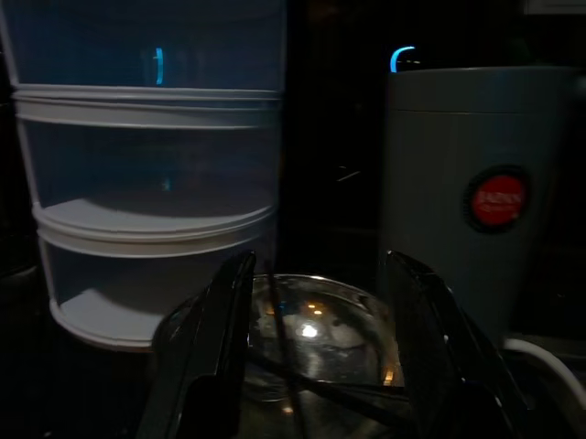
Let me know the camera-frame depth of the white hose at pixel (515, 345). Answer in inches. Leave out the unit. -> 13.8
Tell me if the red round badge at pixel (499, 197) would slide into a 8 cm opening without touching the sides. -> yes
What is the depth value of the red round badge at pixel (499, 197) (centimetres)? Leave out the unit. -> 24.7
